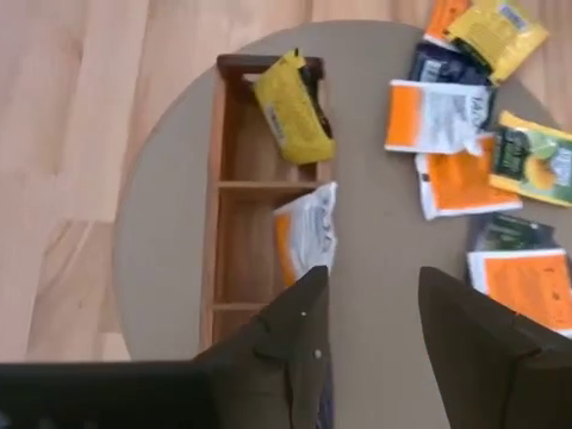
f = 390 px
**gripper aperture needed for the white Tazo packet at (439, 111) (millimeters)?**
~79 mm

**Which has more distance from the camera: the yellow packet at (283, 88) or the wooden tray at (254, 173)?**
the wooden tray

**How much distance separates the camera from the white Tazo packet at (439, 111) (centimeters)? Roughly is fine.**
~31 cm

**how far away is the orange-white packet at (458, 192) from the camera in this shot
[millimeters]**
~303 mm

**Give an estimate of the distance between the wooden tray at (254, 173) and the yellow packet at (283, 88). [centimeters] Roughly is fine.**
~8 cm

